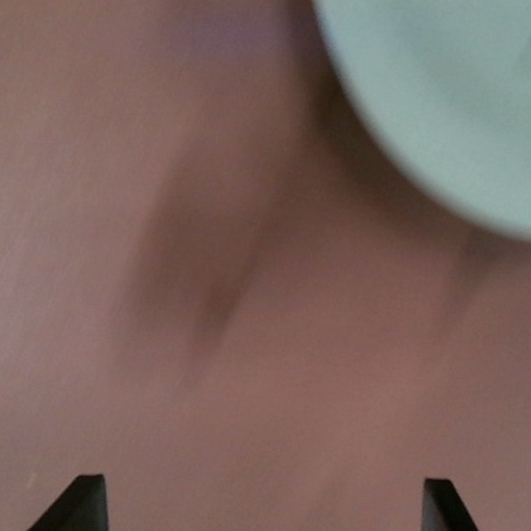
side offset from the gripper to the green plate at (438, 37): Right 5.6 centimetres
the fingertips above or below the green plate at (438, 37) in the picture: Below
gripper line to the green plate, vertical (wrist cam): Up 14.3 centimetres
